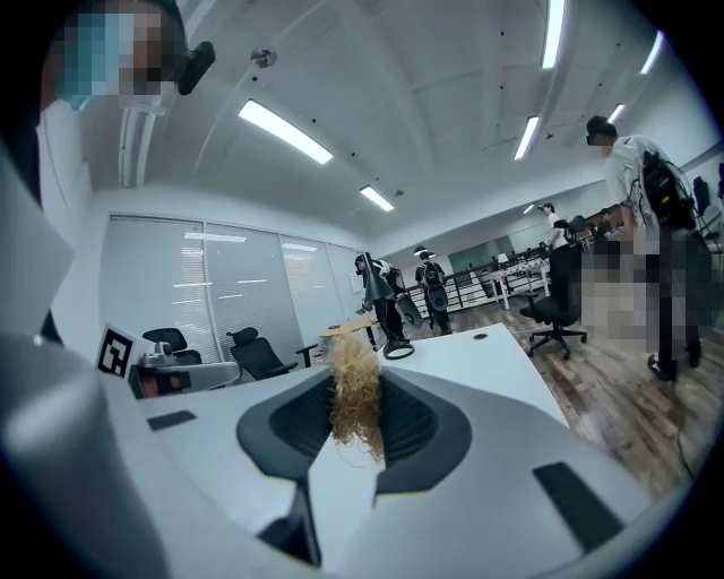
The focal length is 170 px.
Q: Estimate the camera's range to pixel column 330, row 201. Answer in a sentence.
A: Measured from the camera, pixel column 330, row 201 is 3.907 m away.
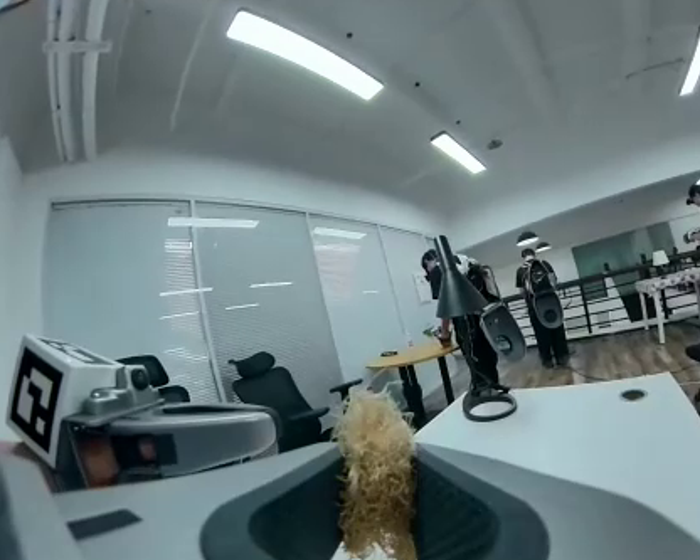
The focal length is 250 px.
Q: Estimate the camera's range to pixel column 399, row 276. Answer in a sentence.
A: Measured from the camera, pixel column 399, row 276 is 3.384 m away.
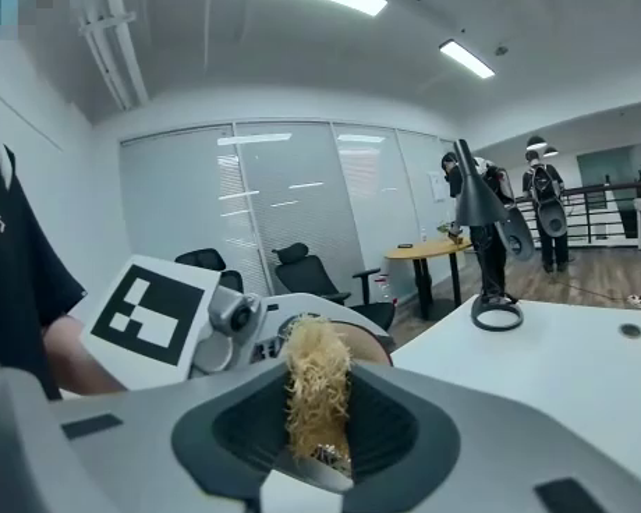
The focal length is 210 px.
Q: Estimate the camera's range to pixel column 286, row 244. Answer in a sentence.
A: Measured from the camera, pixel column 286, row 244 is 2.124 m away.
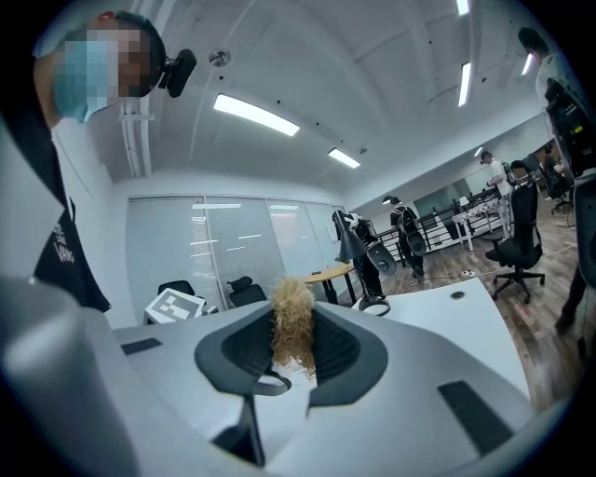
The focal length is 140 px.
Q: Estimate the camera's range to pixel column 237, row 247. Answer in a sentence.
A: Measured from the camera, pixel column 237, row 247 is 2.103 m away.
